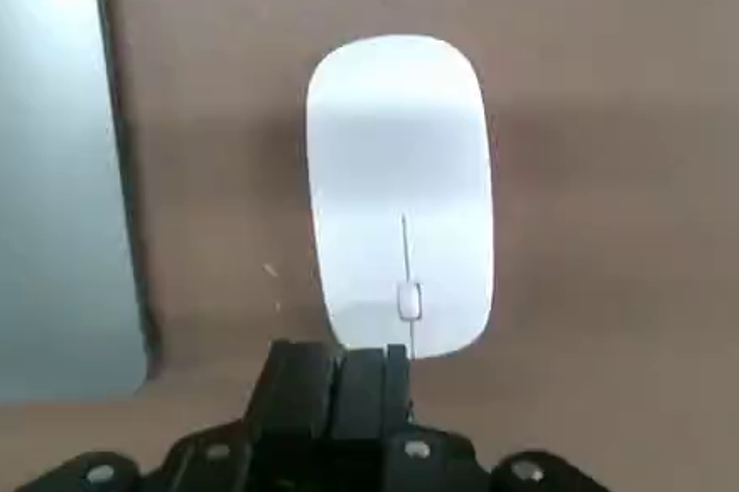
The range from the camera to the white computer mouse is 0.213 metres.
